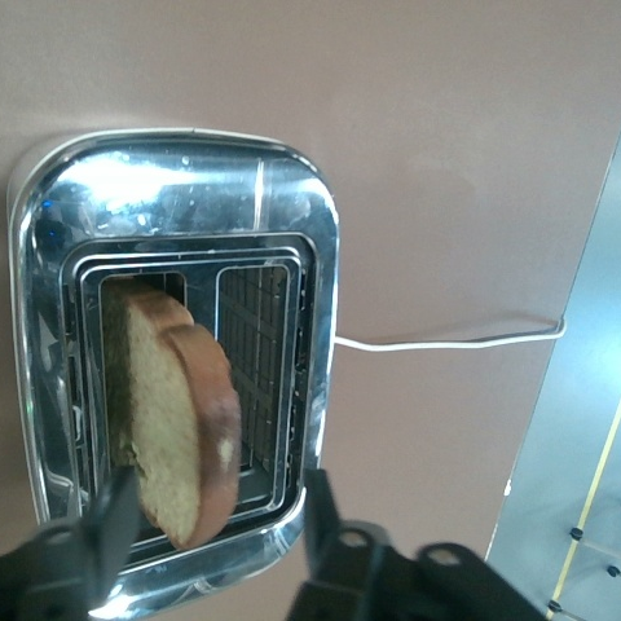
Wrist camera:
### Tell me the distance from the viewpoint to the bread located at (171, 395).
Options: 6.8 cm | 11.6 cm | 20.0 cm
20.0 cm

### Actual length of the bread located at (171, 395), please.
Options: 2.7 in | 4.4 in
4.4 in

